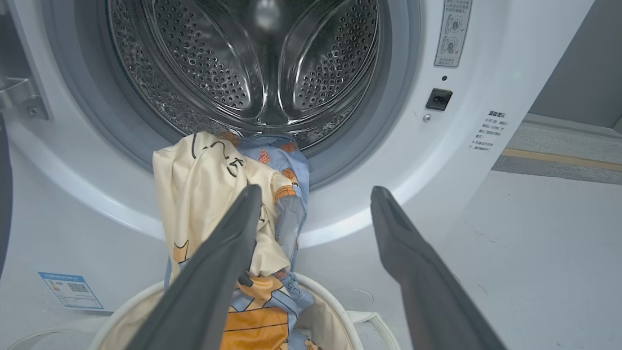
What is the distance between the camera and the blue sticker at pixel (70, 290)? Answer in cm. 44.6 cm.
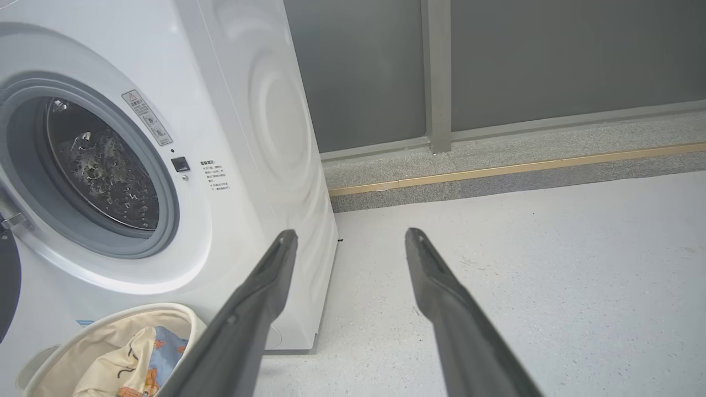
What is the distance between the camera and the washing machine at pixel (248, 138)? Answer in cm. 43.9 cm.
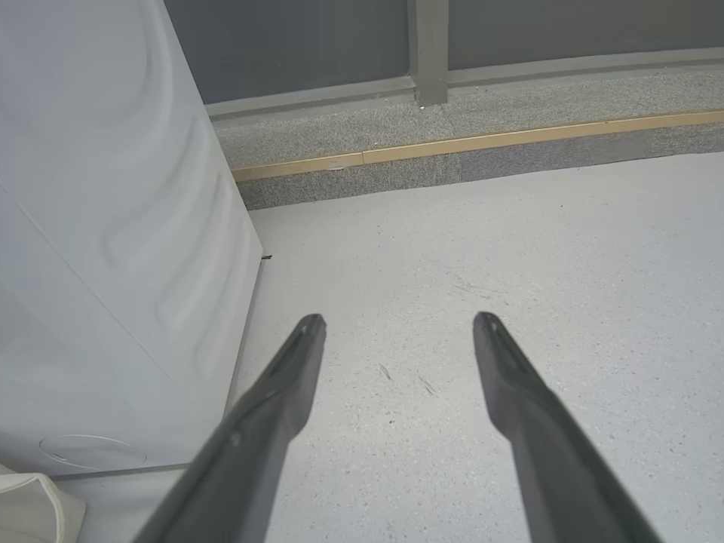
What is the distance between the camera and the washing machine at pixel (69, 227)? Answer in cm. 33.9 cm.
